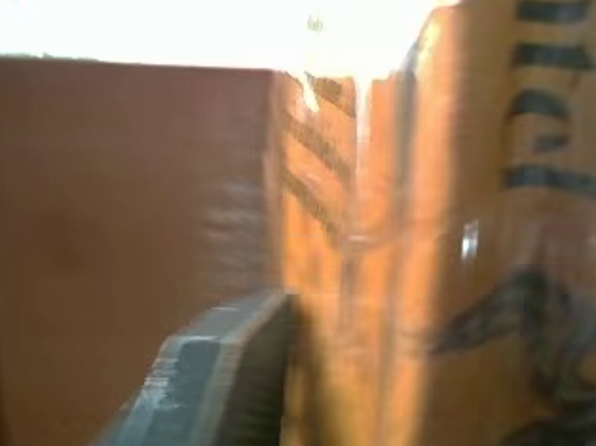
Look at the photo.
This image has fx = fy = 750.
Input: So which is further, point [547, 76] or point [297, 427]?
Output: point [297, 427]
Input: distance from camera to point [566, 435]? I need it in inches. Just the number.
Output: 2.5
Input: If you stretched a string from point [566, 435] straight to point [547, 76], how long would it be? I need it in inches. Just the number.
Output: 1.2
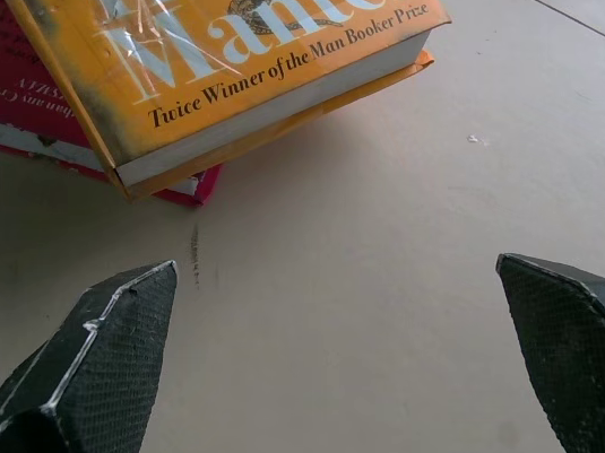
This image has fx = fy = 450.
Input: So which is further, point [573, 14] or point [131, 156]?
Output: point [573, 14]
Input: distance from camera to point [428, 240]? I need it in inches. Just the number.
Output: 7.8
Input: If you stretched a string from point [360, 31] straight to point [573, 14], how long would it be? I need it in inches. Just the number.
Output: 8.8
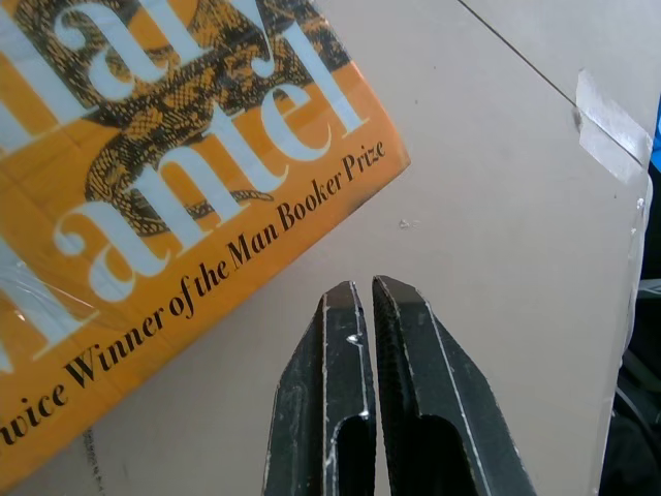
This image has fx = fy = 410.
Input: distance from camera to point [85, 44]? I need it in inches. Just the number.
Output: 3.5
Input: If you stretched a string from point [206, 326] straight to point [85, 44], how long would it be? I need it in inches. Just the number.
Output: 2.7
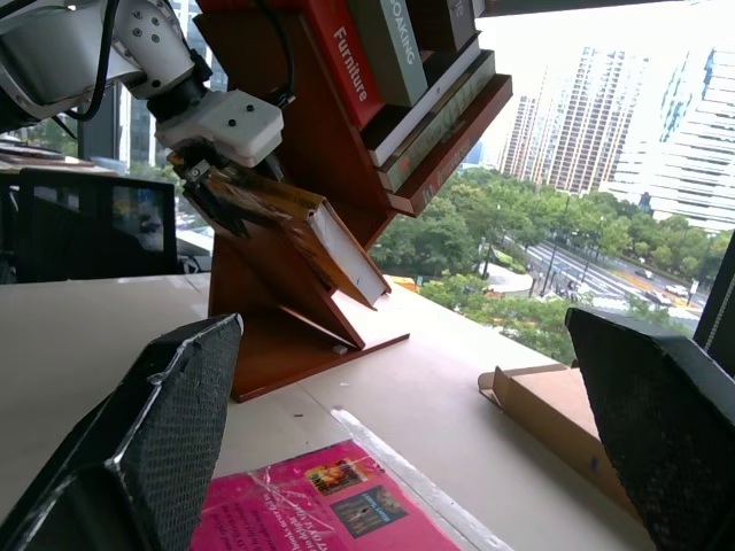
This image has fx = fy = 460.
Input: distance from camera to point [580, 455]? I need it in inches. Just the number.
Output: 15.8
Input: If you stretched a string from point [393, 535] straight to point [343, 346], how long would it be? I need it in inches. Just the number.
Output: 11.7
